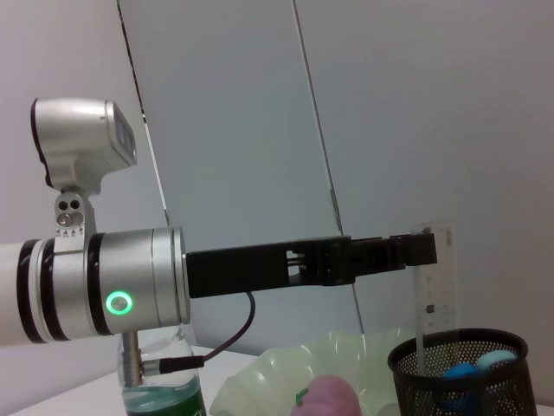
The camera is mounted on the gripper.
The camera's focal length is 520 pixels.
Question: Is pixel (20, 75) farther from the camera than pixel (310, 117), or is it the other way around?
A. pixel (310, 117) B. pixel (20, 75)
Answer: B

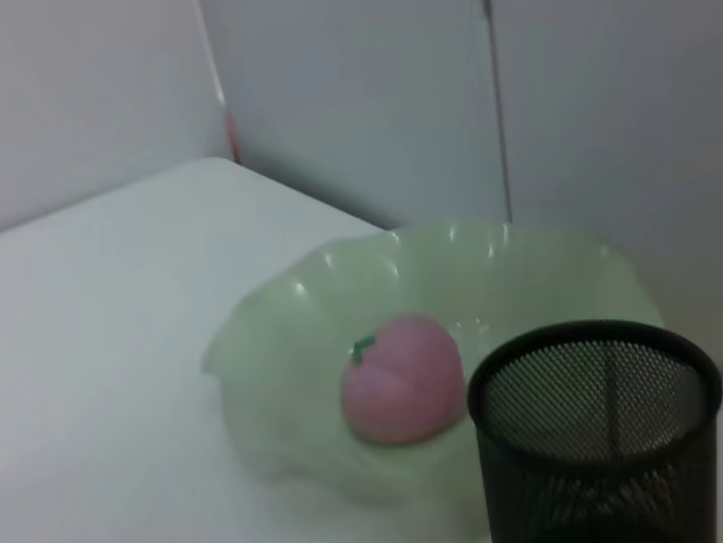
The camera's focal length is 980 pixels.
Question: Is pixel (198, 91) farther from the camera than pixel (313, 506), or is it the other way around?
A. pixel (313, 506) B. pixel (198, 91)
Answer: B

